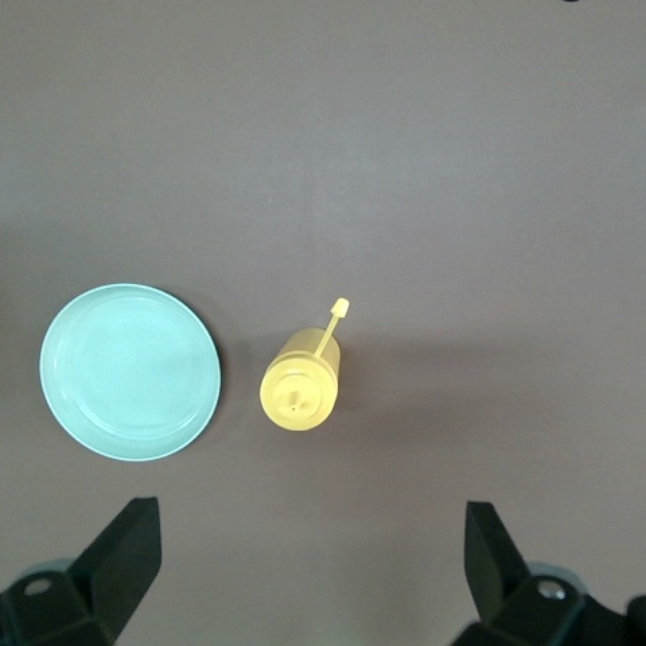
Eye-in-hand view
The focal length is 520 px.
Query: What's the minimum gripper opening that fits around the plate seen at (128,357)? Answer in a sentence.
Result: The plate seen at (128,357) is approximately 19.6 centimeters in width.
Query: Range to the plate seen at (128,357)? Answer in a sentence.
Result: The plate seen at (128,357) has a depth from the camera of 57.9 centimeters.
